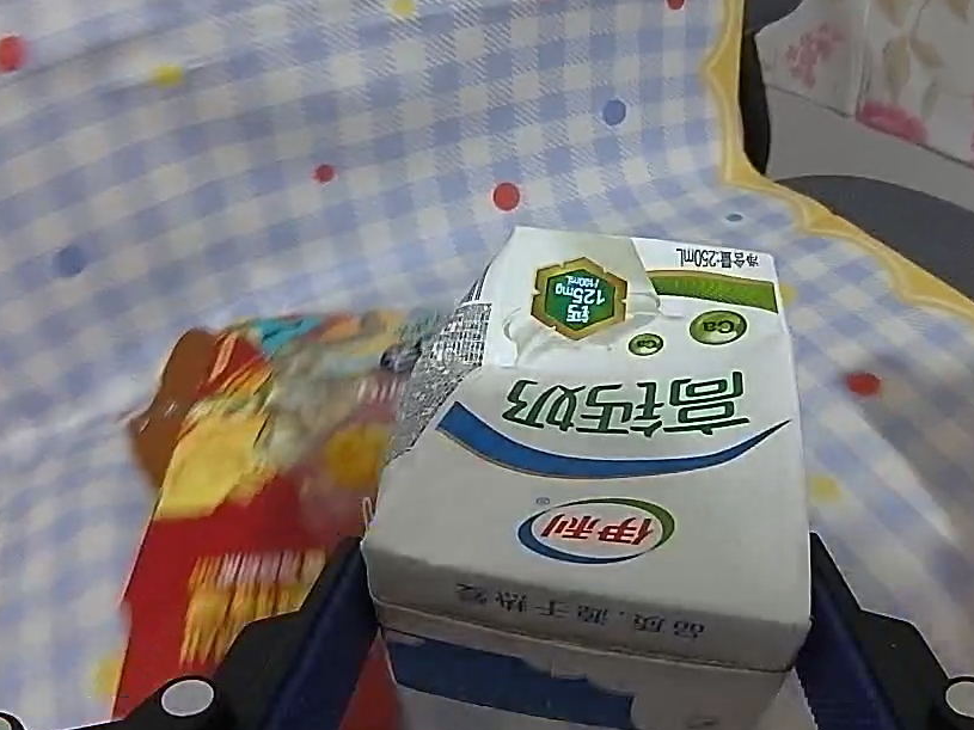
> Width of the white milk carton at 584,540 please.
6.5 centimeters
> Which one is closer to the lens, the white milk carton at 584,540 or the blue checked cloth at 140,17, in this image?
the white milk carton
